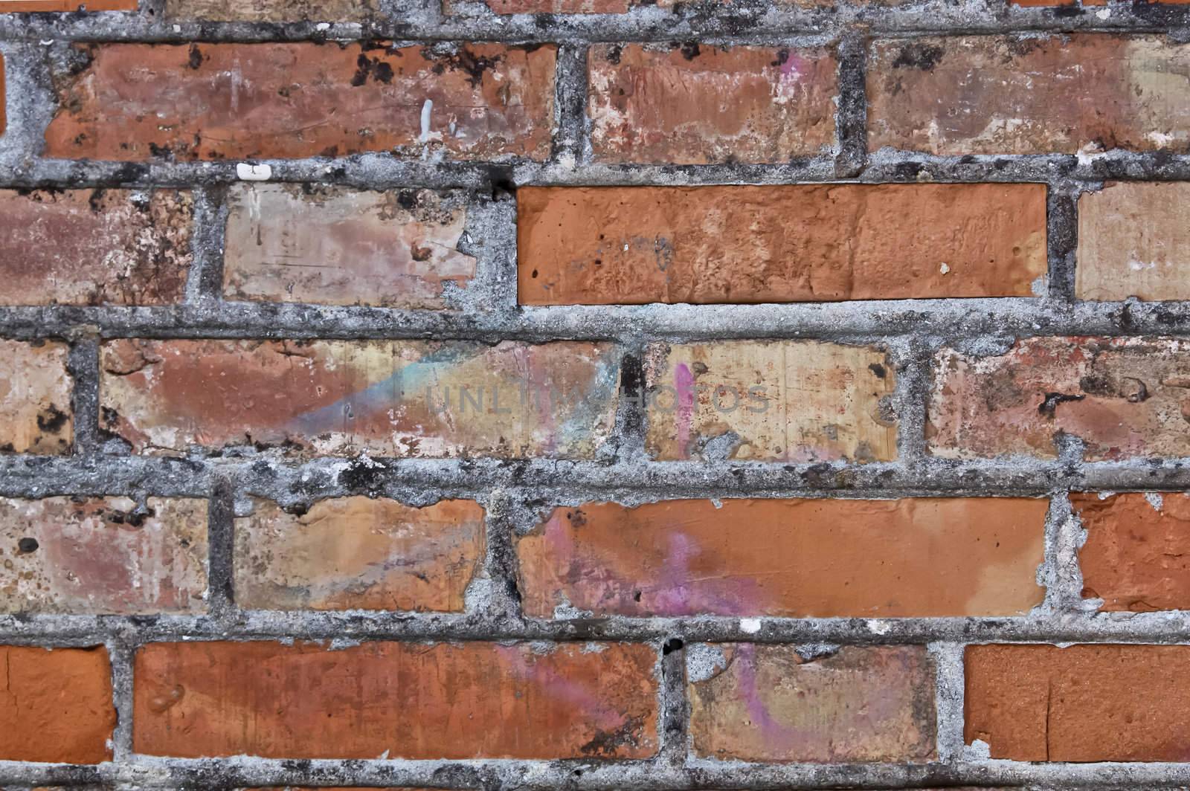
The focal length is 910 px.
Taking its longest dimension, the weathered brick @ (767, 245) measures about 9.3 in.
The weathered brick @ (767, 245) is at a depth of 15.9 in.
